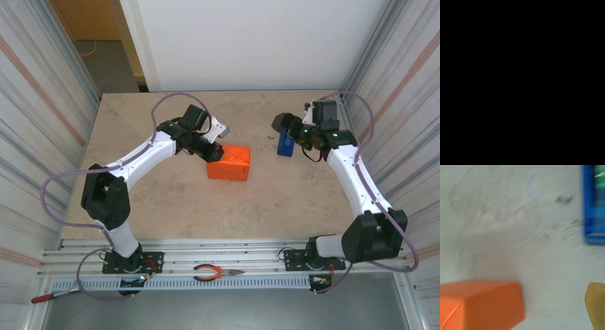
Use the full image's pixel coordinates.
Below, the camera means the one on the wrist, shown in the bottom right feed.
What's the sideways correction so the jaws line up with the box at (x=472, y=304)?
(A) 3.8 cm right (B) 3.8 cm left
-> B
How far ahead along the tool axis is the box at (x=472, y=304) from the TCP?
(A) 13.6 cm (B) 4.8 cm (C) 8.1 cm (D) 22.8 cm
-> C
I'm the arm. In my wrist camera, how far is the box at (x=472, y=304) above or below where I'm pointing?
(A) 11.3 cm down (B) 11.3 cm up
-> A
